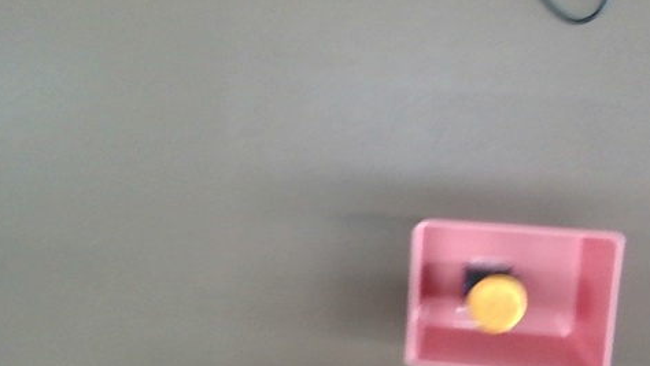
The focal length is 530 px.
Given the yellow button located at 497,300 and the pink box located at 567,267, return the one farther from the camera.
Depth comparison of the yellow button located at 497,300 and the pink box located at 567,267: the farther is the pink box.
What's the yellow button located at 497,300's width?
The yellow button located at 497,300 has a width of 4.1 cm.
